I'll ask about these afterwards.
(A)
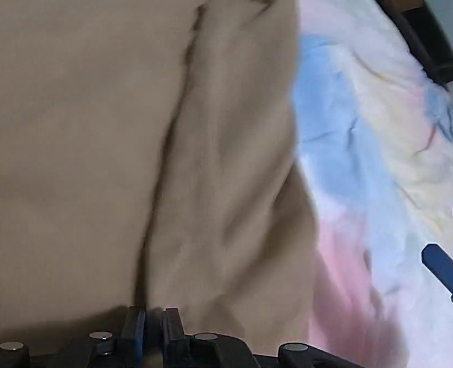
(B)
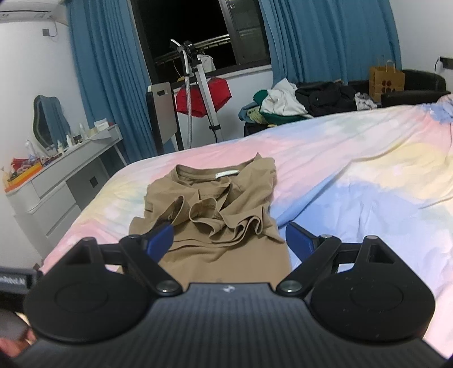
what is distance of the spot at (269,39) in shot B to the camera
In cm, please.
139.4
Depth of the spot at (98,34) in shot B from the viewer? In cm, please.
146.9
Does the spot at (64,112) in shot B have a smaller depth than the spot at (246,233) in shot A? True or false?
False
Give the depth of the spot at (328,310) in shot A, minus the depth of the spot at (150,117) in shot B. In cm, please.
-77.5
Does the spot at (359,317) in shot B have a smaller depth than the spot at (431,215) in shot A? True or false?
True
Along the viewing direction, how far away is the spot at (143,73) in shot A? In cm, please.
20.6
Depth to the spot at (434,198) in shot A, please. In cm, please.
69.3
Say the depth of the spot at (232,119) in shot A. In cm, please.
23.2
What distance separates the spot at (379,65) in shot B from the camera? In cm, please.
131.3
